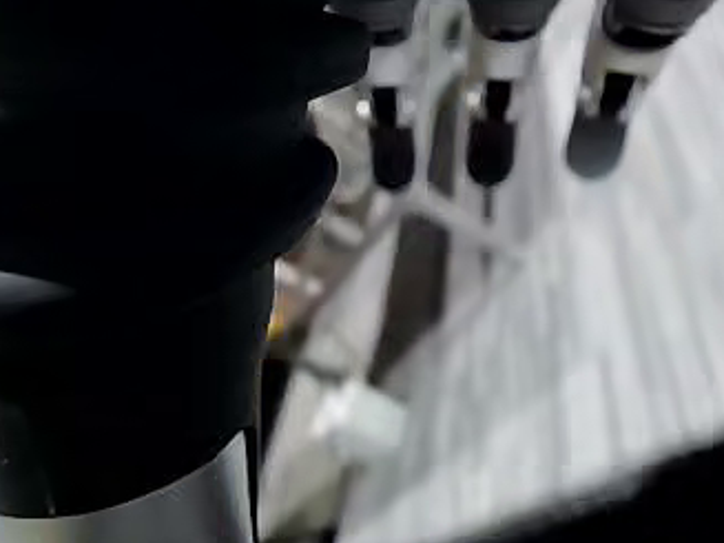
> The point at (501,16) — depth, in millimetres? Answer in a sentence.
The z-distance from the camera to the point at (501,16) is 129 millimetres.
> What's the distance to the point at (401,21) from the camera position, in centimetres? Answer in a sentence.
From the lens, the point at (401,21) is about 12.2 centimetres away.
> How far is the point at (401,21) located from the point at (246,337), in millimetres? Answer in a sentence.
The distance from the point at (401,21) to the point at (246,337) is 68 millimetres.
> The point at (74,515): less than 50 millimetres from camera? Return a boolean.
False
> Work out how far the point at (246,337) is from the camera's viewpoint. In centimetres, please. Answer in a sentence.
In camera coordinates, the point at (246,337) has a depth of 8.7 centimetres.
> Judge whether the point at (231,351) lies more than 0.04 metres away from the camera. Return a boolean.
True
